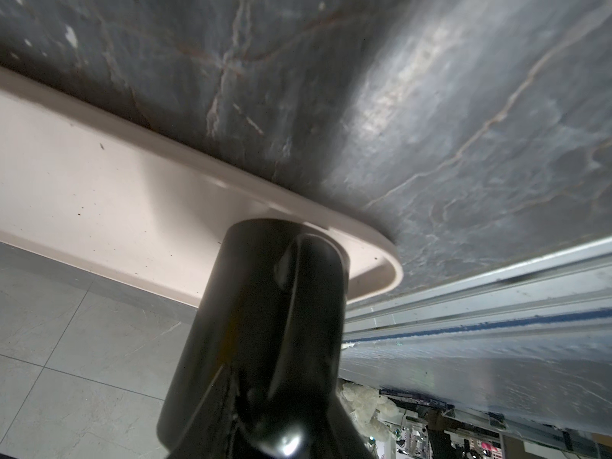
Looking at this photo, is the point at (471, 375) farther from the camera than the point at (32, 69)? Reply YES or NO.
YES
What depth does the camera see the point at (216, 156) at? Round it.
I'd say 0.10 m.
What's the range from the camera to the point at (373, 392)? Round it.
Approximately 0.79 m.
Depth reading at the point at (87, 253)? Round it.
About 0.26 m from the camera.
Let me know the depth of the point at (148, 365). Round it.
I'd say 0.63 m.
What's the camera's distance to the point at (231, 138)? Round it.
Its depth is about 0.09 m.
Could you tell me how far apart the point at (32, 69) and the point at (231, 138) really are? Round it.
Straight line: 0.07 m.
